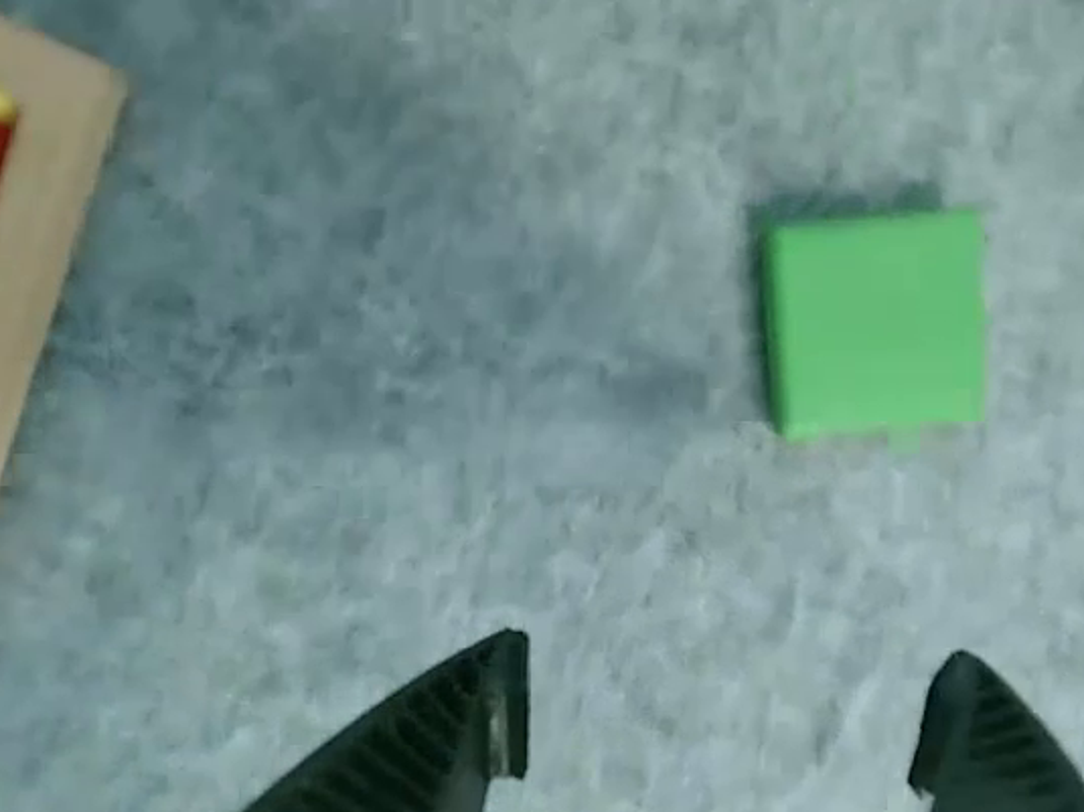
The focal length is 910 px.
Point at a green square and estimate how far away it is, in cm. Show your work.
Pixel: (876, 339)
Opposite edges: (766, 331), (982, 317)
Apparent size = √((982 − 766)² + (331 − 317)²) = 216 px
True size ≈ 3.7 cm
Distance = focal length × true size / apparent size = 910 × 3.7 / 216 = 15.6 cm
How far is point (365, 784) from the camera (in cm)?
9.5
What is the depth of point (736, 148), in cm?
15.7
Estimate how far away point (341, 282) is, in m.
0.16
